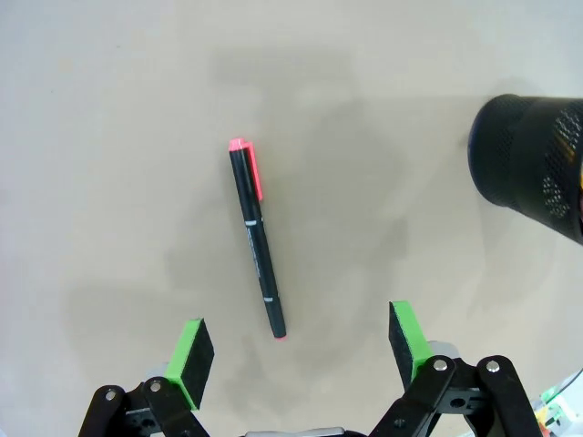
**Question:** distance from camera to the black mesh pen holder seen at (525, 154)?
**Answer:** 5.7 in.

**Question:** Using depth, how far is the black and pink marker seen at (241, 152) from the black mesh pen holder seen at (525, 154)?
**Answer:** 6.2 in.

